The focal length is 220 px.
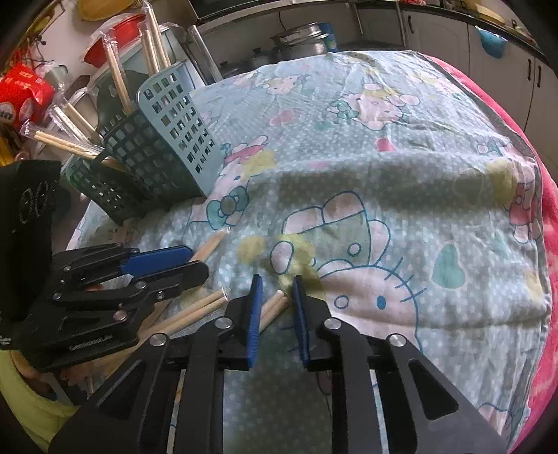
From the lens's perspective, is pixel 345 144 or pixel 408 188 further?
pixel 345 144

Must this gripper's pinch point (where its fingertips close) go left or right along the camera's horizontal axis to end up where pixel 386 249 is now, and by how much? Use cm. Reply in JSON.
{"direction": "right", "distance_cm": 6.2}

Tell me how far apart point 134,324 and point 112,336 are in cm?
1.5

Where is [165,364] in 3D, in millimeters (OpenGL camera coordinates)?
(-39, -47, -56)

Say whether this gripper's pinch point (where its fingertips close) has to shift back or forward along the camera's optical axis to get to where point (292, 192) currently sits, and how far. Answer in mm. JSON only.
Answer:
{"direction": "forward", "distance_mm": 22}

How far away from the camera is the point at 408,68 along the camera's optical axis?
23.7cm

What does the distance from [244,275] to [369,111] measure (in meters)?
0.203

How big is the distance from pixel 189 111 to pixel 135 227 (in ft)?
0.482

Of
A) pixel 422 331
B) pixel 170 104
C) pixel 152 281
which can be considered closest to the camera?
pixel 422 331

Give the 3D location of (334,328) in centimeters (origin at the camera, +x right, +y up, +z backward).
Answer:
(2.2, -3.7, -7.4)

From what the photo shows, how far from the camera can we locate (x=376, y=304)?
3.84 inches

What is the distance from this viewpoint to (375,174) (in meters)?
0.128

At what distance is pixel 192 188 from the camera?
18.6 cm

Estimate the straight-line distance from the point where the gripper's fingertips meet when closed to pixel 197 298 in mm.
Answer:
58

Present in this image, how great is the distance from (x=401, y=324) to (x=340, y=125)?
180 mm

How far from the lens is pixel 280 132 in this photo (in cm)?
21.1

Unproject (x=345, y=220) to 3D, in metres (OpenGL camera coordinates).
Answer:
(0.043, 0.006, -0.131)

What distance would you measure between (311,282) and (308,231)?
0.035 m

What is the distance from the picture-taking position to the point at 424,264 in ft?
0.325

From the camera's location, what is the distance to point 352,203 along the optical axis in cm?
13.3

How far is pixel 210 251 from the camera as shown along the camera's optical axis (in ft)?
0.506

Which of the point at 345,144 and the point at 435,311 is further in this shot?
the point at 345,144

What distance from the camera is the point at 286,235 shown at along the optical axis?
14.0cm

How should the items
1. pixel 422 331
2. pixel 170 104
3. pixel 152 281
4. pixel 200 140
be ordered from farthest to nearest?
pixel 200 140
pixel 170 104
pixel 152 281
pixel 422 331

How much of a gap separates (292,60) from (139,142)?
447mm

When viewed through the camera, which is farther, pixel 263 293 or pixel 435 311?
pixel 263 293

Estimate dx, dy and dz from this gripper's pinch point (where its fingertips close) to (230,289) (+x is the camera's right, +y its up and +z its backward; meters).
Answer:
(-0.031, -0.002, -0.003)
